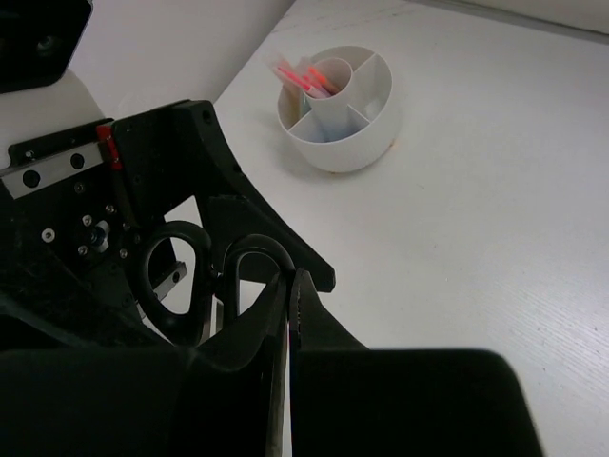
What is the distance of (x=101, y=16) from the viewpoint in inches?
19.55

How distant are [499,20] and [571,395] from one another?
0.495 m

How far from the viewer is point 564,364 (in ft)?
1.199

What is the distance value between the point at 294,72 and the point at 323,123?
7.1cm

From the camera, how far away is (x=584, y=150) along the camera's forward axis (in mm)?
430

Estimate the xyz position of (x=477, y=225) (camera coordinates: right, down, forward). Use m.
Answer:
(0.201, -0.007, 0.440)

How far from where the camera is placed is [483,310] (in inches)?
15.99

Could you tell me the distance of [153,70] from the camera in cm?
58.4

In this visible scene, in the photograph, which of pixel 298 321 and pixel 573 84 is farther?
pixel 573 84

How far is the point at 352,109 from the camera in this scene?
1.450ft

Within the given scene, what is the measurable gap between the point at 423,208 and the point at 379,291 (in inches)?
4.68

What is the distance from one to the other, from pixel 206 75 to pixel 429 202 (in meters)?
0.448

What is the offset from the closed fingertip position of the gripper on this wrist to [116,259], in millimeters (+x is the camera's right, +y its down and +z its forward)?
(-80, -6, 19)

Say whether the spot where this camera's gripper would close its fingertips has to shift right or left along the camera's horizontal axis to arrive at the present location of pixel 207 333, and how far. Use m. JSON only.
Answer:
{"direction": "left", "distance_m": 0.036}

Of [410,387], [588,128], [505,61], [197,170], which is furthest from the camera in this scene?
[505,61]

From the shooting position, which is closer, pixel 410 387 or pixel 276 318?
pixel 410 387

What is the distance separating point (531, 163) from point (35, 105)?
1.576ft

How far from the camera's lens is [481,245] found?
431mm

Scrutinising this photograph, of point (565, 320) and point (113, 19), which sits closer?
point (565, 320)

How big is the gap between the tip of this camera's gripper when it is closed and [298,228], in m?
0.370

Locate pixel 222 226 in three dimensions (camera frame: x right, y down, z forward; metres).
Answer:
(-0.046, -0.003, 0.207)

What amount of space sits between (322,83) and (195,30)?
0.941ft

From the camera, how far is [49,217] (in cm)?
14.5

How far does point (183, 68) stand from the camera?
619 mm

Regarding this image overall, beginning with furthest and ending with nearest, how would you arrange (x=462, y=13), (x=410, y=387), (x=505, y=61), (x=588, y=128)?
(x=462, y=13)
(x=505, y=61)
(x=588, y=128)
(x=410, y=387)

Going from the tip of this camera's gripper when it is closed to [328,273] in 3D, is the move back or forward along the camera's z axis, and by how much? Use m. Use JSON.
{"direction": "forward", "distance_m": 0.057}

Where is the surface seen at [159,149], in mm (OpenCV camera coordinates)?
(-71, -39, 182)
